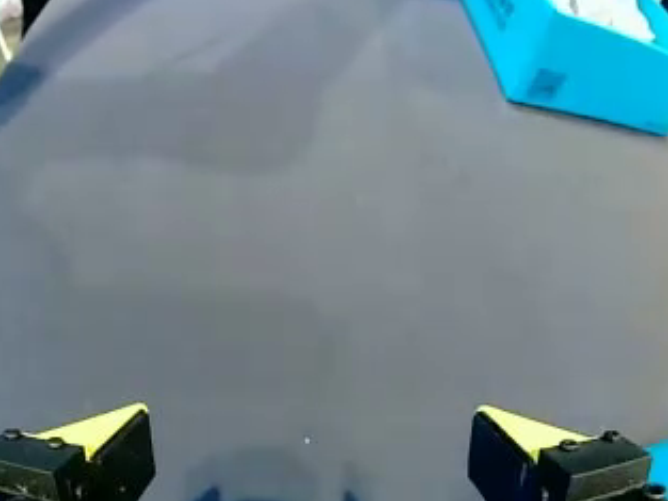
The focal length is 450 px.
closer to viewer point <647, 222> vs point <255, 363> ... point <255, 363>
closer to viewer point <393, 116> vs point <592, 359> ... point <592, 359>
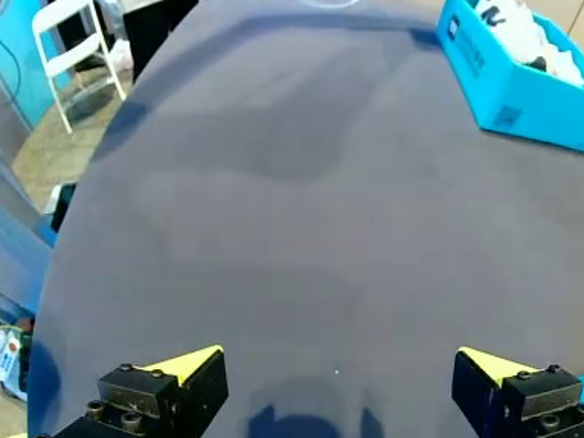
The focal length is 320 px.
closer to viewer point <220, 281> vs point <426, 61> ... point <220, 281>
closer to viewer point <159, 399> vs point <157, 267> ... point <159, 399>
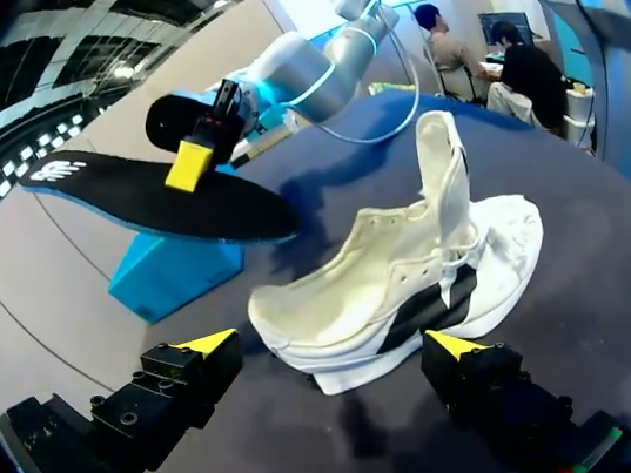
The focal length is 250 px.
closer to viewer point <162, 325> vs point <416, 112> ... point <162, 325>
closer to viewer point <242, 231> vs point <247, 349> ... point <242, 231>
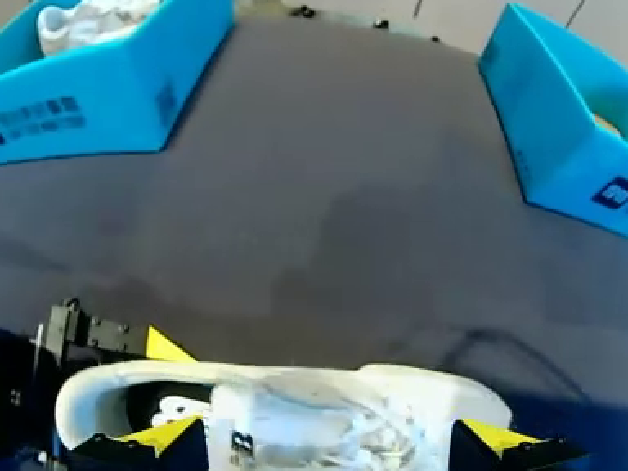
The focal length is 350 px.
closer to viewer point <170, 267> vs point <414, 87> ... point <170, 267>
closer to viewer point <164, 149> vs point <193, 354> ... point <193, 354>
